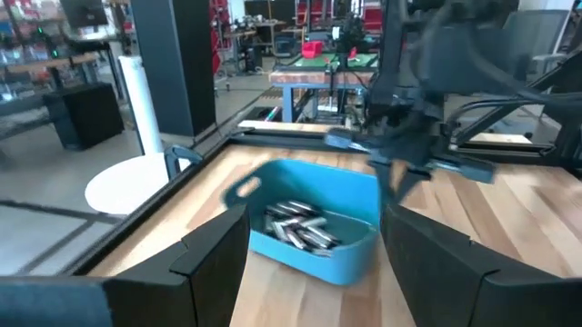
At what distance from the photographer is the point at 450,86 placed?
238 mm

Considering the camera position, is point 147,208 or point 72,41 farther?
point 72,41

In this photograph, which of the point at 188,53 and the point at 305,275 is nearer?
the point at 305,275

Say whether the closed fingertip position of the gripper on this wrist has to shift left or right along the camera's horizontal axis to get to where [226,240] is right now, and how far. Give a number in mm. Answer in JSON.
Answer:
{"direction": "left", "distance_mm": 27}

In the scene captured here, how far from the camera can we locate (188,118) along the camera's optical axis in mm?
3150

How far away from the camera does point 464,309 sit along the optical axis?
0.210 feet

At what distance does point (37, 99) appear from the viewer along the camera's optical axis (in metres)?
3.02

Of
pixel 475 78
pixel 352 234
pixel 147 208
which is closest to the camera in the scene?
pixel 475 78

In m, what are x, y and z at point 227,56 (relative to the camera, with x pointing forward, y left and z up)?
(5.135, 1.138, 1.910)

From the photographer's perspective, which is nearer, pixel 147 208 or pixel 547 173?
pixel 147 208

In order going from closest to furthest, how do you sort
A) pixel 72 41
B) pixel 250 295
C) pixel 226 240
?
pixel 226 240 → pixel 250 295 → pixel 72 41

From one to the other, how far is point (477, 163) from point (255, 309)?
0.28 meters

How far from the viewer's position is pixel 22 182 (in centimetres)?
245.9

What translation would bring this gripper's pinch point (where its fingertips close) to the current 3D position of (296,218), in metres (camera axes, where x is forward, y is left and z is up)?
(0.325, 0.006, -0.058)

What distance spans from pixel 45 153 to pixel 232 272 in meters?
3.82

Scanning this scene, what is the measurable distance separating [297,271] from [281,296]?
4.3 cm

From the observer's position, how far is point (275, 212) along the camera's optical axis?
0.45 m

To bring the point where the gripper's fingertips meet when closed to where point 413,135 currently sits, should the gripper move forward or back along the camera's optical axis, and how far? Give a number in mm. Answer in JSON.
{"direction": "forward", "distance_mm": 180}

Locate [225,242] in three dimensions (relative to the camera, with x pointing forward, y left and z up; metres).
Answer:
(0.076, 0.017, -0.020)

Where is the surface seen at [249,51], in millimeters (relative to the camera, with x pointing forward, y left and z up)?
(5148, 758, 2010)

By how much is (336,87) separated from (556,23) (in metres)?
2.41

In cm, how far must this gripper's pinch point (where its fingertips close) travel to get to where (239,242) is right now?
3.4

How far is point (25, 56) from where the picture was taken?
300.8 centimetres

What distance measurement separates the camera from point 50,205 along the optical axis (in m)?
2.12

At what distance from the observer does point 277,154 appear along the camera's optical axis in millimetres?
687

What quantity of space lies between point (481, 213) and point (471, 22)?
13.44 inches

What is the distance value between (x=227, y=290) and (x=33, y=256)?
2204 mm
